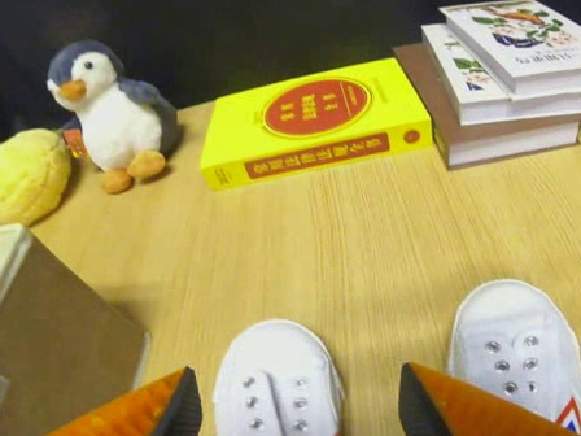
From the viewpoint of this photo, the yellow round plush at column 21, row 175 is 50.0 centimeters away.
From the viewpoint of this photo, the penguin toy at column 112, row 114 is 50.3 centimeters away.
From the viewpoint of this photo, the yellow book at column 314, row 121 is 48.4 centimeters away.
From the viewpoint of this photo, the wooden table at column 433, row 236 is 36.4 centimeters away.
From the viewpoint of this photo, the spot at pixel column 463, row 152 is 41.1 centimeters away.
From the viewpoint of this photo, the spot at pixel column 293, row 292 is 36.0 centimeters away.
